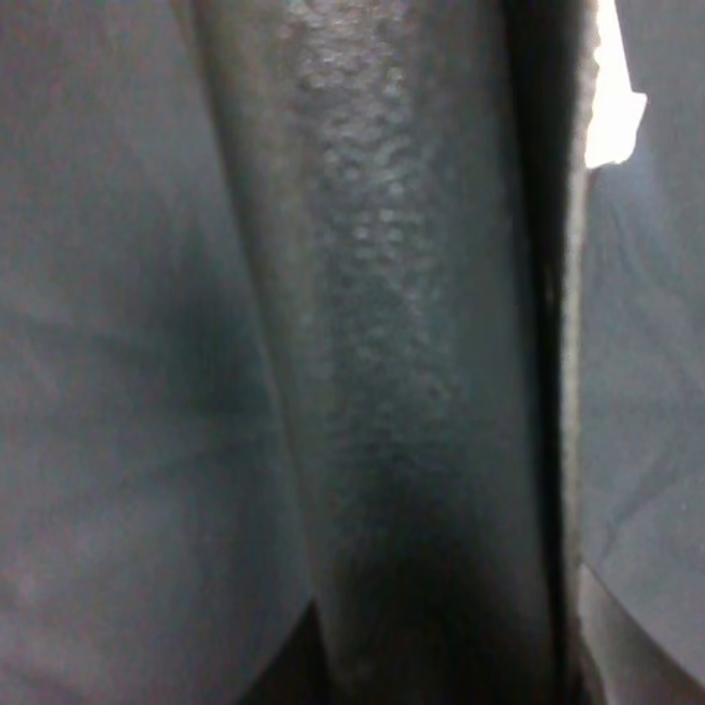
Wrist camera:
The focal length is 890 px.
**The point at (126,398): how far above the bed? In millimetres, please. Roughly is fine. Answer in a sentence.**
The point at (126,398) is 0 mm above the bed.

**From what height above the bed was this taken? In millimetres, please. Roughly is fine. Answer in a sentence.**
The camera is 311 mm above the bed.

